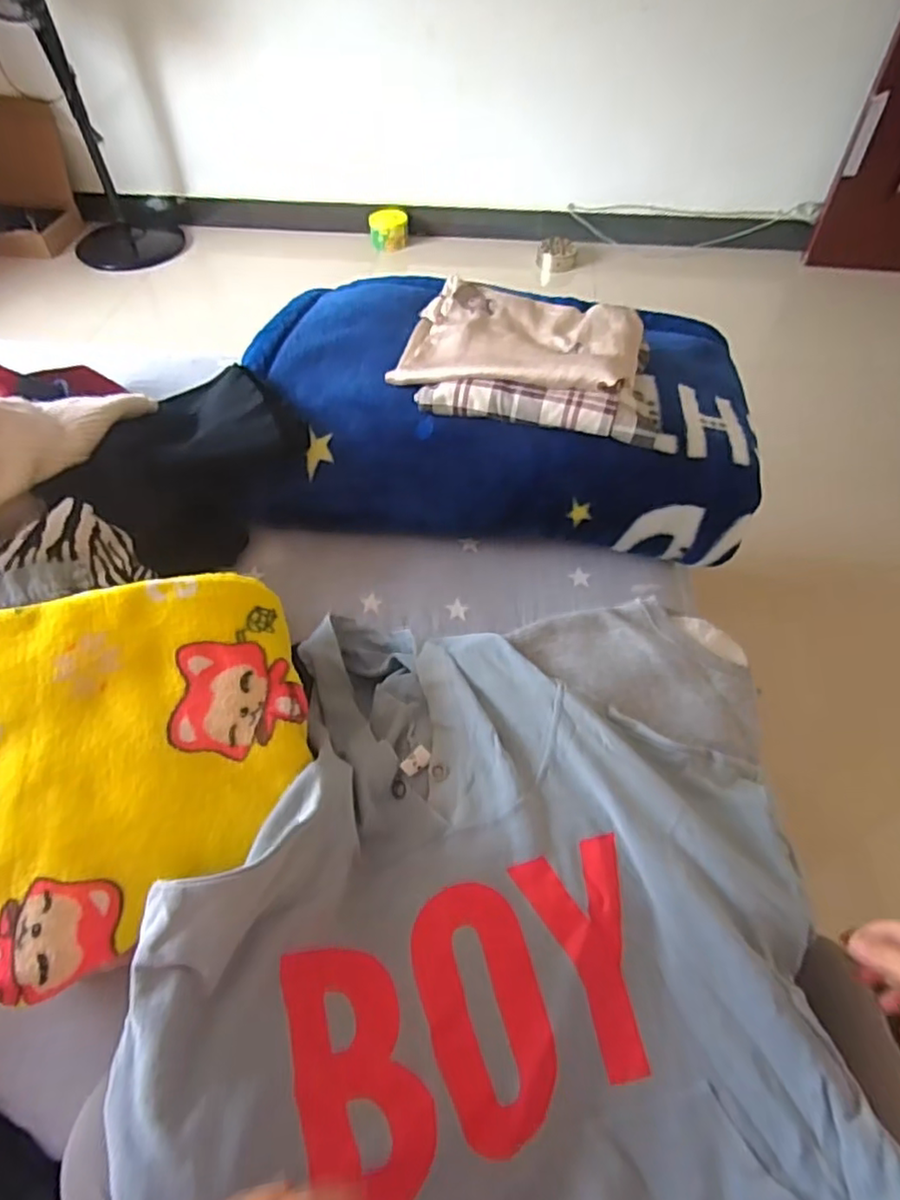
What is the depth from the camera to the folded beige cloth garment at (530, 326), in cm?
80.8
